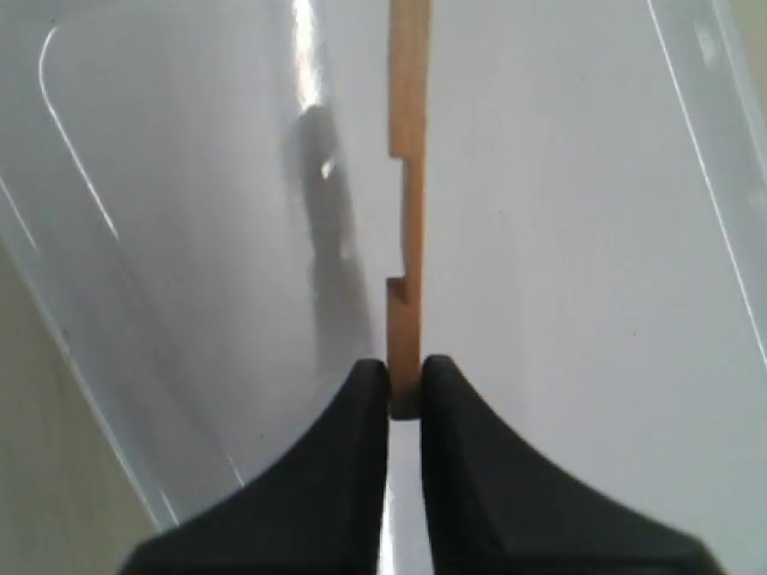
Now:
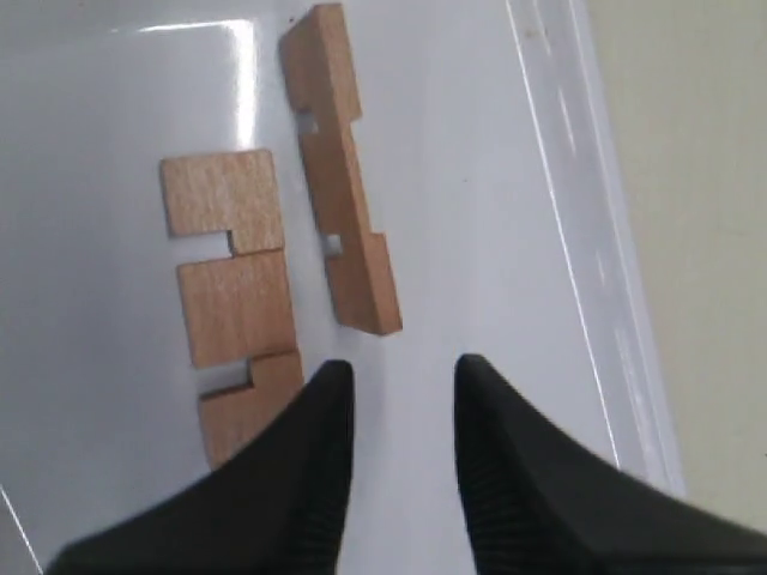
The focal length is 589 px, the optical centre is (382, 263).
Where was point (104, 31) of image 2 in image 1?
out of view
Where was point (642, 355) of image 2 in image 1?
out of view
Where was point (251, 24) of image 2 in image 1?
out of view
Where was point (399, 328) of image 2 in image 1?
moved
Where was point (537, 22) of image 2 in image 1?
out of view
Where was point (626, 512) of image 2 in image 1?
on the gripper
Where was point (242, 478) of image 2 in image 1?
on the gripper
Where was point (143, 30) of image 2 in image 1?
out of view
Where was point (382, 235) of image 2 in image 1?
moved
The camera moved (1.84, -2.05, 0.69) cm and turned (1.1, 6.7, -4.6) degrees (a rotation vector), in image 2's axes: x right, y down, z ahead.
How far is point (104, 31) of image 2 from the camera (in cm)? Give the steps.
Same point in image 1: out of view, so can't triangulate
Depth ≈ 13.1 cm
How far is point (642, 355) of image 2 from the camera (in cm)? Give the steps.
Same point in image 1: out of view, so can't triangulate
Depth ≈ 20.6 cm
